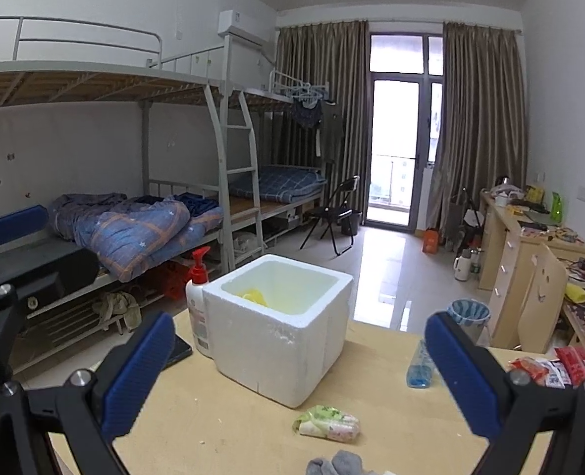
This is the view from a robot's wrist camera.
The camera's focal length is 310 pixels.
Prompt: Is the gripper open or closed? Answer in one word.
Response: Open

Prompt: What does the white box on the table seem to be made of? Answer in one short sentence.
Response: It seems to be made of foam.

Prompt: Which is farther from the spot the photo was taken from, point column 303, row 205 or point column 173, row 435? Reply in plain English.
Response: Farther: point column 303, row 205

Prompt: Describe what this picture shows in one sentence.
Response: A gripper faces a table holding a white box, bottles and a green packet, in a dorm-like room with bunk beds, desks and tall curtains beside a glass door.

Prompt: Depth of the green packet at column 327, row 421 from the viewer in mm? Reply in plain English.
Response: 349 millimetres.

